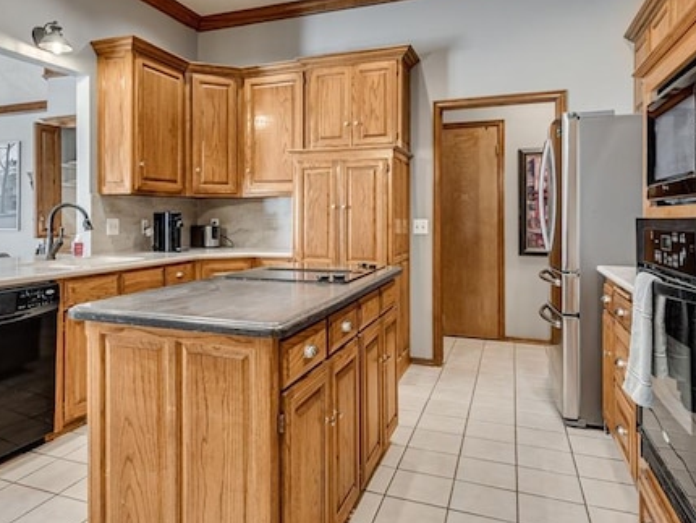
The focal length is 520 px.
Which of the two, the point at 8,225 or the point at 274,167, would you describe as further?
the point at 8,225

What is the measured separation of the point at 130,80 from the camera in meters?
3.45

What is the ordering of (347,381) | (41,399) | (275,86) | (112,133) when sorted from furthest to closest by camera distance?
(275,86), (112,133), (41,399), (347,381)

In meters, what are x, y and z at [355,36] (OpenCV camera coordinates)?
(0.05, -1.92, 4.31)

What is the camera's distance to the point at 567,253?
123 inches

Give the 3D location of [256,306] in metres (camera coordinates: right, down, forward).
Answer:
(-0.29, 0.14, 1.60)

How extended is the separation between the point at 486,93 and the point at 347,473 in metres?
3.13

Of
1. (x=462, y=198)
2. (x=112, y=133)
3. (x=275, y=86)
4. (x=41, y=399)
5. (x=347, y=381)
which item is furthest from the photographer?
(x=462, y=198)

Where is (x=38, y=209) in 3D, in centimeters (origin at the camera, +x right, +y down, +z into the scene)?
(-372, -62, 581)

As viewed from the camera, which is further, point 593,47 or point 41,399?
point 593,47

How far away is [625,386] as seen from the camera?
5.75 ft

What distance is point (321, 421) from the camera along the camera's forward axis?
1703 millimetres

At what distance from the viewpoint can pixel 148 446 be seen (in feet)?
4.92

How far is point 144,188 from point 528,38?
10.1 feet

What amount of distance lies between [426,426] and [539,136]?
3.16 meters

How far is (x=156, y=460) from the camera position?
1.49 meters

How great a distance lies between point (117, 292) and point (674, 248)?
2698 millimetres

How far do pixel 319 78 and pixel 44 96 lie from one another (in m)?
3.90

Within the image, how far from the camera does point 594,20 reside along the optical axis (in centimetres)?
382

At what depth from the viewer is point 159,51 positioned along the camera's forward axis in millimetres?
3682

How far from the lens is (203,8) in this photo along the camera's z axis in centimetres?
442

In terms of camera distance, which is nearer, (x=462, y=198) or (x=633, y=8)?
(x=633, y=8)

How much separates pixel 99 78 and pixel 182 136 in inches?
30.2
